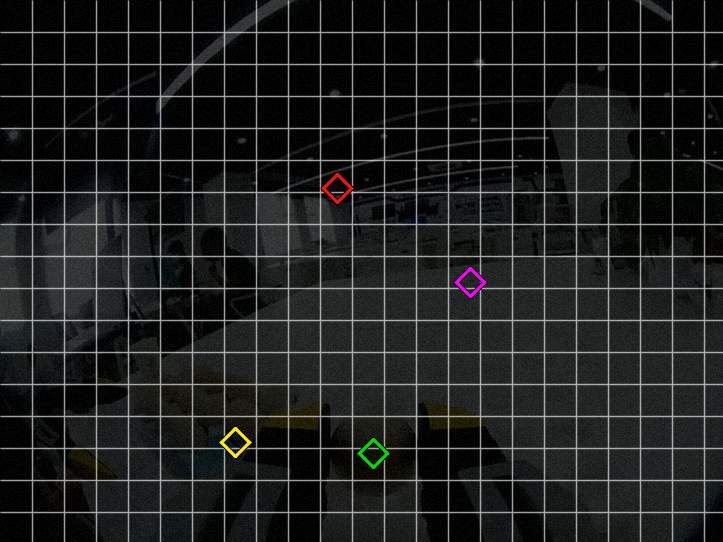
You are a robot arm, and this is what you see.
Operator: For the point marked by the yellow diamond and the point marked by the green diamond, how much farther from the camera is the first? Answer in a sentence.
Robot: The depth gap between the point marked by the green diamond and the farther point marked by the yellow diamond is 95 mm.
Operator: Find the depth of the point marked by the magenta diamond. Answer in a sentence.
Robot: The distance between the lens and the point marked by the magenta diamond is 695 mm.
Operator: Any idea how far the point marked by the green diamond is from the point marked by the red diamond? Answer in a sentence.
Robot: The direct distance between the point marked by the green diamond and the point marked by the red diamond works out to 6028 mm.
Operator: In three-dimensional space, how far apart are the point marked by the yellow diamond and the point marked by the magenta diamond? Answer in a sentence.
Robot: The point marked by the magenta diamond lies at a distance from the point marked by the yellow diamond of about 684 mm.
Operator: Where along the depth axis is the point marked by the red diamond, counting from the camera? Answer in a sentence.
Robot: The camera depth at the point marked by the red diamond is 5745 mm.
